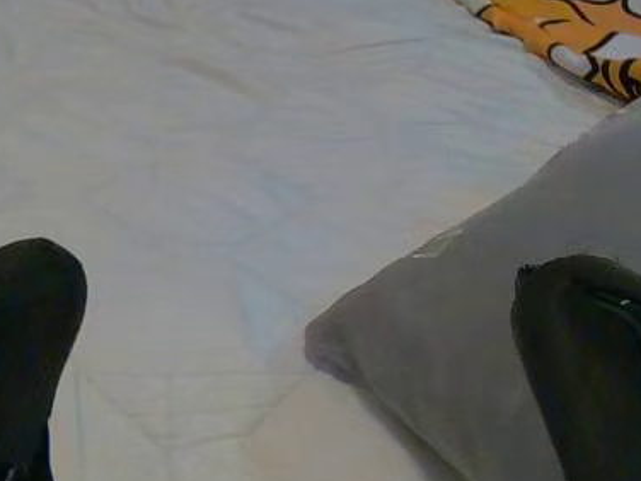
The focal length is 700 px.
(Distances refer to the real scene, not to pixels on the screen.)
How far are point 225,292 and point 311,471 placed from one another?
11.6 cm

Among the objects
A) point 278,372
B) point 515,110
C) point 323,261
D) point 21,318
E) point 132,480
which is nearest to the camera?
point 21,318

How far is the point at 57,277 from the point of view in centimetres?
8.9

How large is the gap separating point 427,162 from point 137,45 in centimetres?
30.9

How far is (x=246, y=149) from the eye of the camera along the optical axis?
48.7 cm

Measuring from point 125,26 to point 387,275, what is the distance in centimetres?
49.1

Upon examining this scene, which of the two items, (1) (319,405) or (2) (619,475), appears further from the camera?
(1) (319,405)

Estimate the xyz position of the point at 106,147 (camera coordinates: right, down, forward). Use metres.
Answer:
(-0.153, -0.066, 0.483)

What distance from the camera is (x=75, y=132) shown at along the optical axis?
1.637 feet

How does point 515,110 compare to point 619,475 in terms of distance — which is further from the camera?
point 515,110

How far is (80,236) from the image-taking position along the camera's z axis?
40.0 cm

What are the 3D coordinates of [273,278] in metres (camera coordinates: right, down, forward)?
(-0.026, 0.021, 0.378)

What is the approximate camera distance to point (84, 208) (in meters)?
0.422

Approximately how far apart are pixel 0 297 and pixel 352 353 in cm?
24.3

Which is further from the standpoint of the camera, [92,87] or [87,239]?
[92,87]

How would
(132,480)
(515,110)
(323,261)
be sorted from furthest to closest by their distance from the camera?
(515,110) → (323,261) → (132,480)

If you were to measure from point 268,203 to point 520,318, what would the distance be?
33.8 cm

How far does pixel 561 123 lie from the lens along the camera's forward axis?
53.2 cm

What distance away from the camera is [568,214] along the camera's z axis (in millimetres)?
249

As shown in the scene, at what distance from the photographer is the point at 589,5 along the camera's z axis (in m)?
0.698

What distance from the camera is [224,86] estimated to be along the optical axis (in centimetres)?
56.6

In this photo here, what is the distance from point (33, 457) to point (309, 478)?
216 mm

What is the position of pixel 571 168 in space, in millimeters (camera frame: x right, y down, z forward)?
(90, -26, 263)
